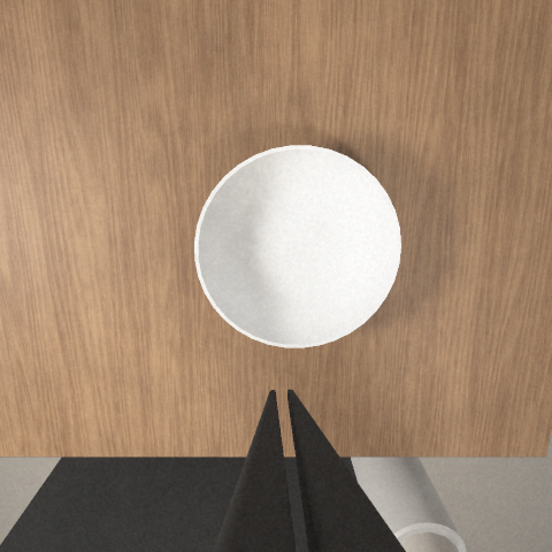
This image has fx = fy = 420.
how far is the hand from the bowl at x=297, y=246 at the finger tips
A) 9.2 inches
B) 14.0 inches
Answer: A)
What lateral and vertical jog brings the TCP onto the line toward the point at x=4, y=205?
A) 9.2 inches left, 1.7 inches down
B) 9.2 inches right, 1.7 inches up
C) 9.2 inches right, 1.7 inches down
D) 9.2 inches left, 1.7 inches up
Answer: D)
Am I, at my fingertips, closer than 8 inches to the point at x=50, y=236?
A) Yes
B) No
Answer: B)
Move the jaws to point at the point at x=101, y=12: how far each way?
A) 5.1 inches left, 7.8 inches down
B) 5.1 inches right, 7.8 inches down
C) 5.1 inches right, 7.8 inches up
D) 5.1 inches left, 7.8 inches up
Answer: D)
After a 20 inches push forward along its pointing axis, is the end effector still shy of the point at x=4, y=205?
A) Yes
B) No
Answer: B)
